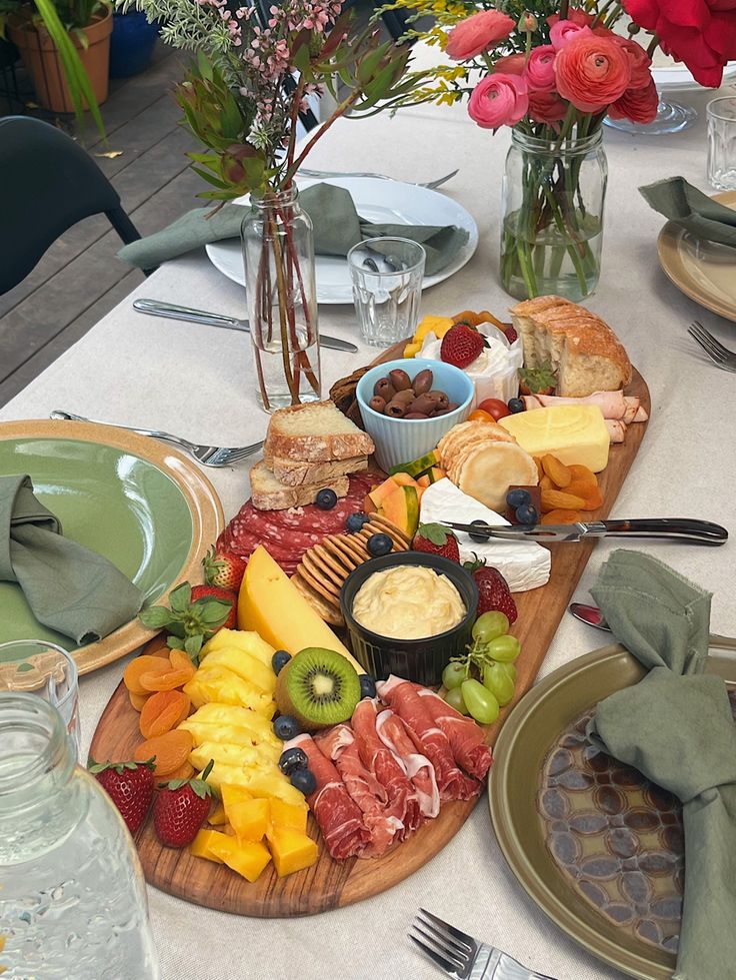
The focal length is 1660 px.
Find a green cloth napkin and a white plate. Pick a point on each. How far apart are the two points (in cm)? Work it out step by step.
Green cloth napkin: at (325, 223), depth ~ 162.0 cm
White plate: at (374, 211), depth ~ 170.8 cm
Offset across the image ~ 5.5 cm
Depth offset = 170.8 - 162.0 = 8.8 cm
Total distance = sqrt(offset across the image**2 + depth offset**2) = sqrt(5.5**2 + 8.8**2) = 10.4 cm
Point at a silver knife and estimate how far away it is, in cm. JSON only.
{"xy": [603, 529], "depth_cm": 129.2}
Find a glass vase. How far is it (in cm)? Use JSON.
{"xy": [281, 300], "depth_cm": 137.7}
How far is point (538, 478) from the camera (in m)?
1.328
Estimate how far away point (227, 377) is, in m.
1.517
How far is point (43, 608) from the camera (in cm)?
122.8
